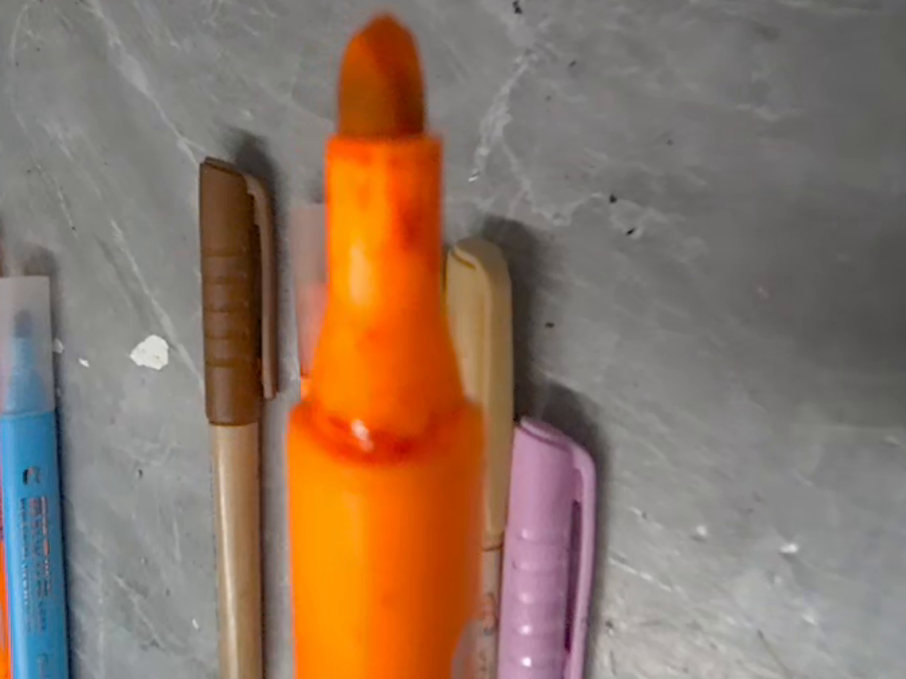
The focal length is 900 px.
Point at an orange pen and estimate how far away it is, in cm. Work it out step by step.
Pixel: (388, 428)
Edges: (293, 582), (476, 586)
Size in pixels = sqrt((476 - 293)^2 + (586 - 582)^2) = 183 px
Physical size: about 1.3 cm
Depth = focal length * physical size / size in pixels = 900 * 1.3 / 183 = 6.4 cm
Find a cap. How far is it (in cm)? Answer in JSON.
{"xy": [22, 294], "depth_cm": 25.0}
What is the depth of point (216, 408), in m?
0.213
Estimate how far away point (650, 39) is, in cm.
16.8
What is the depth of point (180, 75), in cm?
22.4
